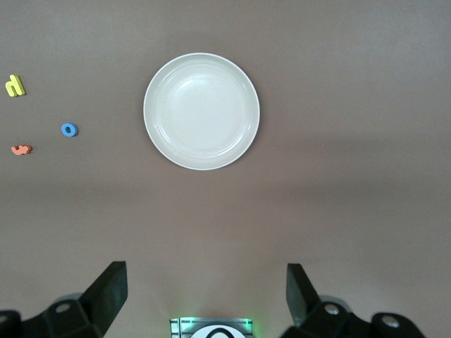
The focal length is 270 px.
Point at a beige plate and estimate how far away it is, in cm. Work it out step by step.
Location: (201, 111)
Edges: (201, 53), (201, 170)
Size in the image = 170 - 53 = 117 px
Physical size ≈ 19.9 cm
Distance = focal length · physical size / size in the image = 270 · 19.9 / 117 = 45.9 cm
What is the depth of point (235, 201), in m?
0.54
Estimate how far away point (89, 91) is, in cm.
47.6
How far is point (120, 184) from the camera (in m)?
0.54
